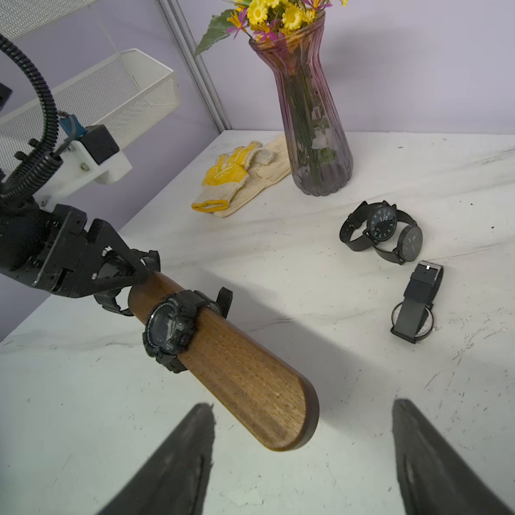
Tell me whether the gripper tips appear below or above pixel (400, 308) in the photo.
Below.
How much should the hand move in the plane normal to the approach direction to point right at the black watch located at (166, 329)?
12.2 cm left, then 8.7 cm down.
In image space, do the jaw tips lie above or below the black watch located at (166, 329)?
Below.
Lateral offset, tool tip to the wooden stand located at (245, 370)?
4.3 cm left.
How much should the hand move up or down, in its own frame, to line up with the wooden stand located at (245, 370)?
9.0 cm down.
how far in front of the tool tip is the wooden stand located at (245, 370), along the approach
Approximately 10.1 cm.
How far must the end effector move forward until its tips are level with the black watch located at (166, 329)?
Approximately 14.0 cm.
